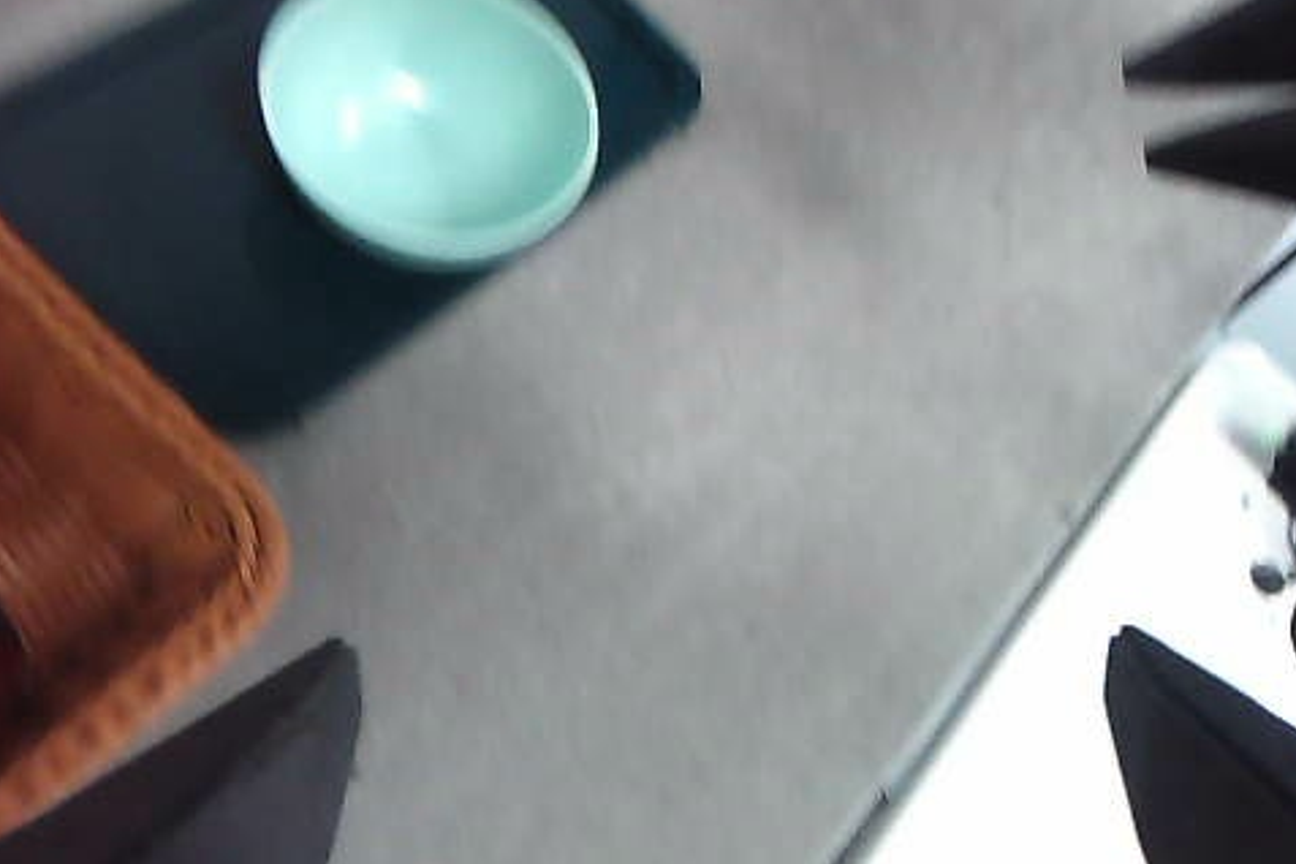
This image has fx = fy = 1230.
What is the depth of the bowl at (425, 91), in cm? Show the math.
Physical size ~ 12.6 cm
Edges: (262, 110), (596, 110)
Size in the image = 596 - 262 = 334 px
Depth = focal length * physical size / size in the image = 1230 * 12.6 / 334 = 46.4 cm
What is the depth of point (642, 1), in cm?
57.5
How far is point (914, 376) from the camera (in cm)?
55.5
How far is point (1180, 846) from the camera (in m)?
0.10
